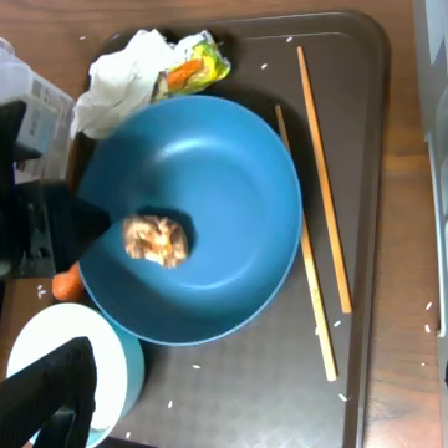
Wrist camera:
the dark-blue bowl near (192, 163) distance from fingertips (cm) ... 30.8
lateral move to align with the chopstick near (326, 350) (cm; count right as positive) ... 4.0
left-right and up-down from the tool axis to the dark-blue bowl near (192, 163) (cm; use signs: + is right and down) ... (-8.0, 3.7)
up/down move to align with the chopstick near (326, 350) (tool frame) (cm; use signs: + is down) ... 15.6
